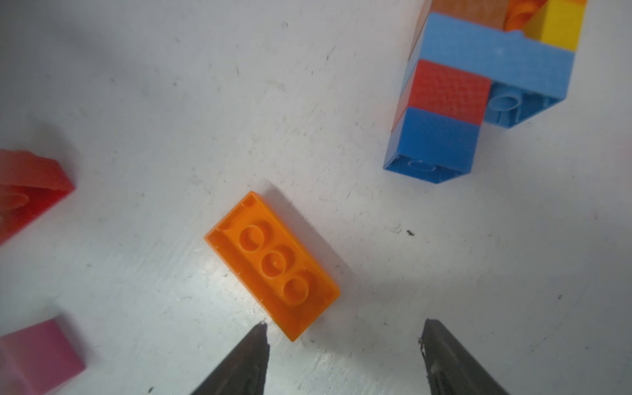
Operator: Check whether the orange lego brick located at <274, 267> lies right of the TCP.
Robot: no
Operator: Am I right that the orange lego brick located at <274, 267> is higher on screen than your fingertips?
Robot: yes
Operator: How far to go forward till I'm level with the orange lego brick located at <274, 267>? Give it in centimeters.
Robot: 2.5
